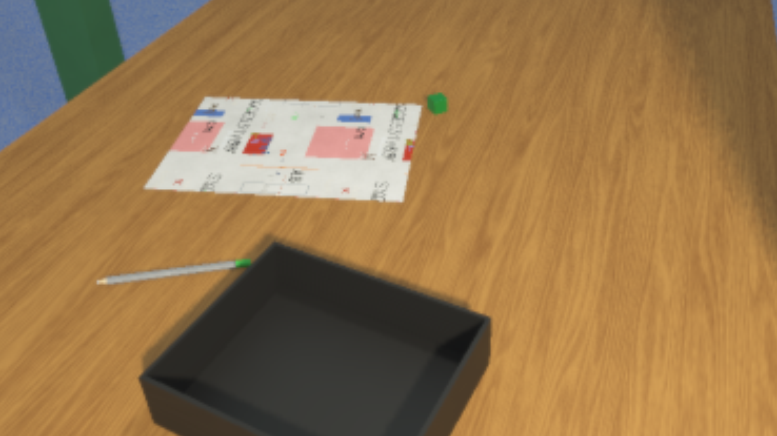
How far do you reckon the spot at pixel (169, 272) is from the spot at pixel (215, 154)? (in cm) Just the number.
21
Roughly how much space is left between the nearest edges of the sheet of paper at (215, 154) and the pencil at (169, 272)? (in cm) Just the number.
11
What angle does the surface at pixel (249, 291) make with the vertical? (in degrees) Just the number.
0
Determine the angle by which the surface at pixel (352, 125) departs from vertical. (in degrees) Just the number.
90
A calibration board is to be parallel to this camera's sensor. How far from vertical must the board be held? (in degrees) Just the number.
39
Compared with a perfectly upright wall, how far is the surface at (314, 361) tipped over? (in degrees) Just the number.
90
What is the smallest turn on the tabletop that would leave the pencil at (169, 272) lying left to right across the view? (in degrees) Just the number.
8
